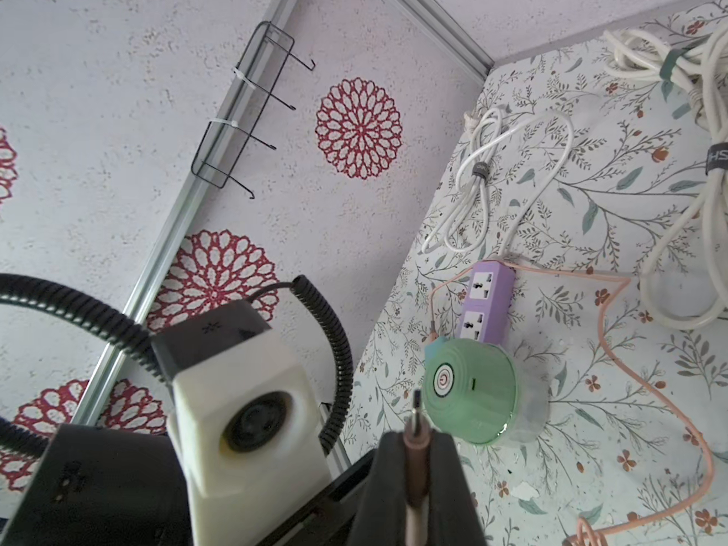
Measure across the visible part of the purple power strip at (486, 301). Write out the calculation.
Real span: about 5.6 cm
Edges: (466, 296), (509, 307)
Span in the image = sqrt((509 - 466)^2 + (307 - 296)^2) = 44 px
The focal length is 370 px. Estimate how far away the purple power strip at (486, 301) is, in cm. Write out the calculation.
Depth = focal length * real span / span in the image = 370 * 5.6 / 44 = 47.1 cm
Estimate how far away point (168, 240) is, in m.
0.57
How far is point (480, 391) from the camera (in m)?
0.32
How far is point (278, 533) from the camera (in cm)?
13.7
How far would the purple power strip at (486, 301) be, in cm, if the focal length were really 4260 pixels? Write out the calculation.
Depth = focal length * real span / span in the image = 4260 * 5.6 / 44 = 542.2 cm
